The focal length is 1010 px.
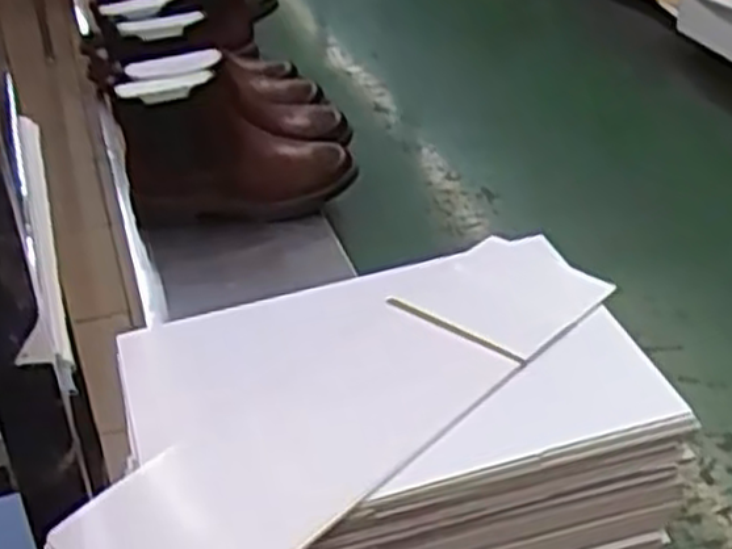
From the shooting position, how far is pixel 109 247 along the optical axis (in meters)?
2.85

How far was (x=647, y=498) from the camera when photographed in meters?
0.58

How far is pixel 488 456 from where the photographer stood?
53.8cm

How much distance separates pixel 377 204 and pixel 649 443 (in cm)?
71.7

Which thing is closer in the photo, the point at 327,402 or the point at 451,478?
the point at 451,478

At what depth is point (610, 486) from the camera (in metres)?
0.56

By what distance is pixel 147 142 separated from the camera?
3.957 feet

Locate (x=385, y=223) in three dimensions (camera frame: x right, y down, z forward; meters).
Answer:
(0.024, -0.062, 1.246)

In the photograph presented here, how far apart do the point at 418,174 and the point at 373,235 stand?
0.10 m

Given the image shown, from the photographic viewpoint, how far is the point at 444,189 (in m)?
1.27

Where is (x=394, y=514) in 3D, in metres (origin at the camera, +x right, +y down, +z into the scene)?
(0.015, 0.125, 0.527)

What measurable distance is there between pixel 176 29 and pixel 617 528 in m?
1.01

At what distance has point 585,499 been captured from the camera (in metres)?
0.56

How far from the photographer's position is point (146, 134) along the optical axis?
119.2cm

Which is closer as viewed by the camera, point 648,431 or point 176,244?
point 648,431

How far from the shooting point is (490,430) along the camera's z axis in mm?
553

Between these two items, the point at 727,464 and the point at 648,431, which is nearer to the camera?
the point at 648,431

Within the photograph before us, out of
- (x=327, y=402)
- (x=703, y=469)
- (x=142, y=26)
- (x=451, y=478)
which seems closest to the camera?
(x=451, y=478)

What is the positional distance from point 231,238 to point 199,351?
59.2cm

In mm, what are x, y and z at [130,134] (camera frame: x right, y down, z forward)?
(-278, -165, 1185)

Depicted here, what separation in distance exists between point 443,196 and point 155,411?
713 mm

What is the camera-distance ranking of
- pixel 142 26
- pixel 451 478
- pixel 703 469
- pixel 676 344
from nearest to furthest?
1. pixel 451 478
2. pixel 703 469
3. pixel 676 344
4. pixel 142 26

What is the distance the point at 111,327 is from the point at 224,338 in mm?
1884
